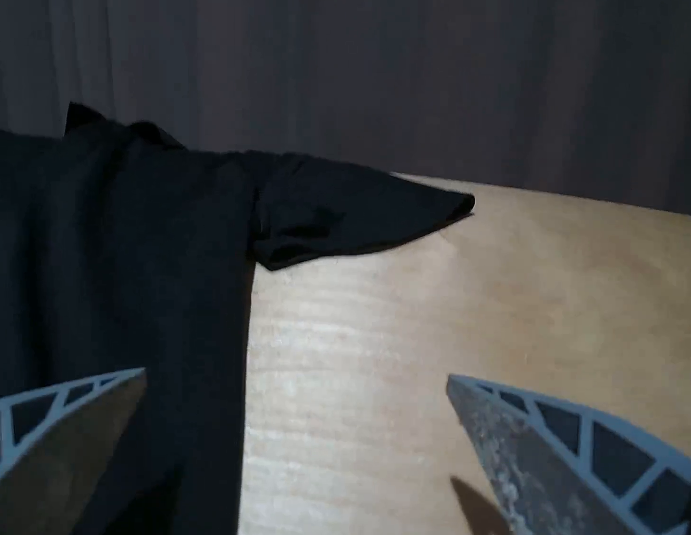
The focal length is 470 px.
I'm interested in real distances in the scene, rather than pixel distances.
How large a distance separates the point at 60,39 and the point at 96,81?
5.30 inches

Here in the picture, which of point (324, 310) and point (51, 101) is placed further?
point (51, 101)

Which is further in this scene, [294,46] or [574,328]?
[294,46]

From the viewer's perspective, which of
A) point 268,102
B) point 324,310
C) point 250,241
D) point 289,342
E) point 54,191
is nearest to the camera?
point 289,342

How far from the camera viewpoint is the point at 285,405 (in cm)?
16.6

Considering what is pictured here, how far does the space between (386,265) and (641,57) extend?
845mm

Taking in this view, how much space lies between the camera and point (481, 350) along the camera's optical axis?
204mm

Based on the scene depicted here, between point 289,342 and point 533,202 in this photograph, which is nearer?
point 289,342

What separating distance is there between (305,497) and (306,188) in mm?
236

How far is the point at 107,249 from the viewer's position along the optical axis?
236 mm

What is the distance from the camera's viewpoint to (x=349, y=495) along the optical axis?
0.138m

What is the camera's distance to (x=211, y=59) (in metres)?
0.972

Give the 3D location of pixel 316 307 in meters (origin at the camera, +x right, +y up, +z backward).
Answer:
(-0.013, -0.019, -0.223)

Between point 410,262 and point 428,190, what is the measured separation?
0.102 metres

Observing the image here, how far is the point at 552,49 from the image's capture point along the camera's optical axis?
0.843 metres

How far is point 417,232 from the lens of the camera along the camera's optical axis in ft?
0.975

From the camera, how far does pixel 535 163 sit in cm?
95.2

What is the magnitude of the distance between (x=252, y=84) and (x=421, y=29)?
0.378 metres

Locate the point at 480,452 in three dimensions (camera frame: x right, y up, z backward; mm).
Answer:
(30, -41, -104)

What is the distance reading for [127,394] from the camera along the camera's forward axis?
10.4 cm

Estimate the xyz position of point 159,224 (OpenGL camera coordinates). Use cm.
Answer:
(-11.1, 2.5, -26.6)

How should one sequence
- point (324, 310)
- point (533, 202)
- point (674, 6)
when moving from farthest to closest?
point (674, 6) > point (533, 202) > point (324, 310)

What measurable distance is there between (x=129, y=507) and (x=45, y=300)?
0.382 ft
